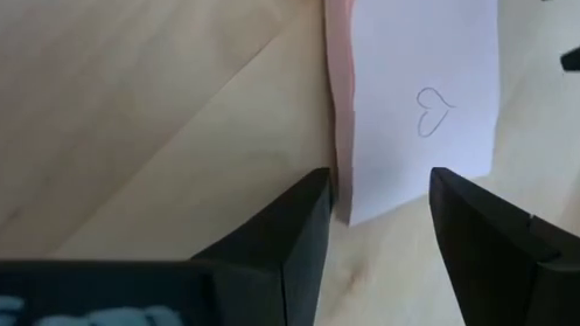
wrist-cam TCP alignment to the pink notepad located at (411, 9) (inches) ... right by 0.4, up by 1.8
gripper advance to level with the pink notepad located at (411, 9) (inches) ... 0.9
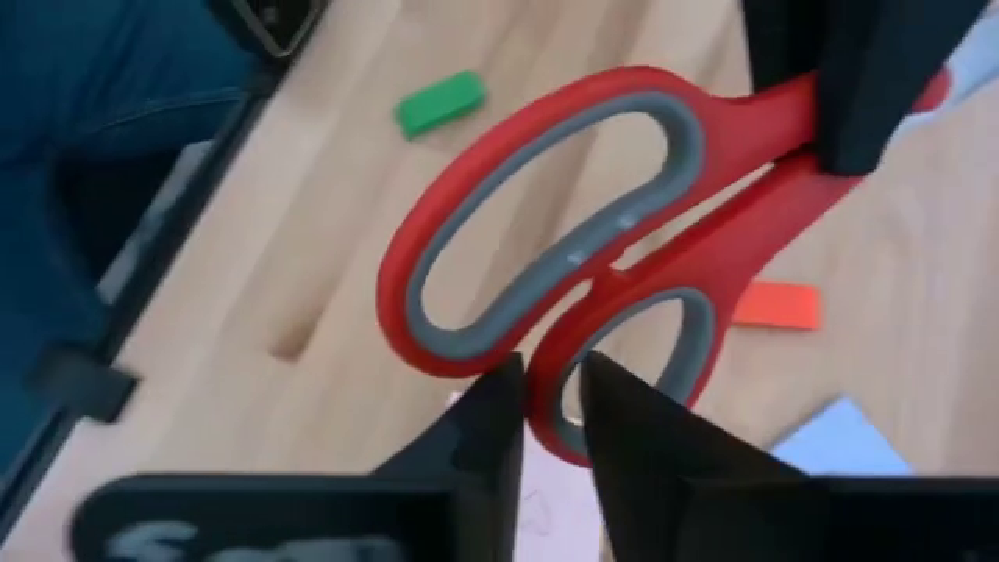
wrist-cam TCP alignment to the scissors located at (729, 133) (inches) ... right by 1.2, up by 1.9
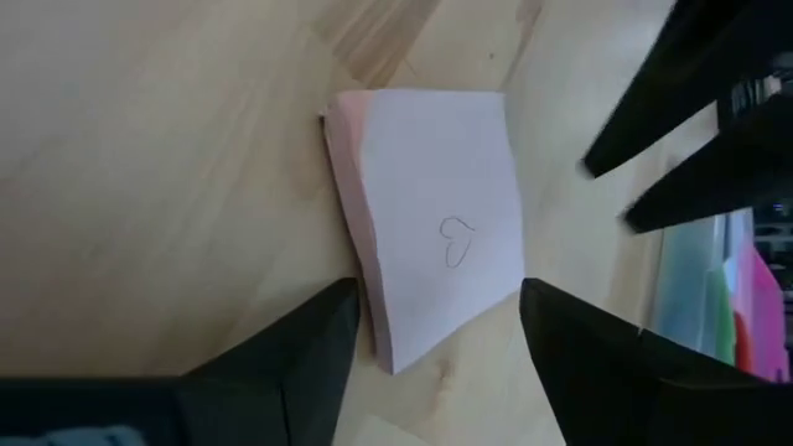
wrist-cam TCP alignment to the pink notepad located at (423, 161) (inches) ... left by 0.1, up by 1.3
